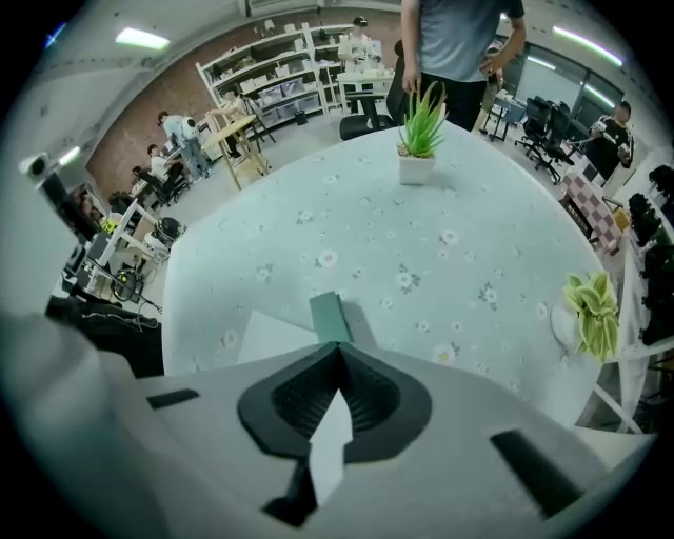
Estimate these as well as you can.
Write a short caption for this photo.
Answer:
Gripper above a floral-covered table
How far are the point near x=463, y=253 and point x=390, y=278 from each other, in inches?
Answer:
3.8 inches
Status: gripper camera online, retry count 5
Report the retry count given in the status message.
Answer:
5
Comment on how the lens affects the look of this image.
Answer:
The wide fisheye lens bends straight lines and leaves the corners dark.
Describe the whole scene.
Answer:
A gripper hovers at the edge of a table with a pale floral covering, near a green block-like object and a white sheet-like piece. Two potted plants sit on the table, and a person stands at the far side. Behind them is a busy workspace with people, shelves and office chairs.
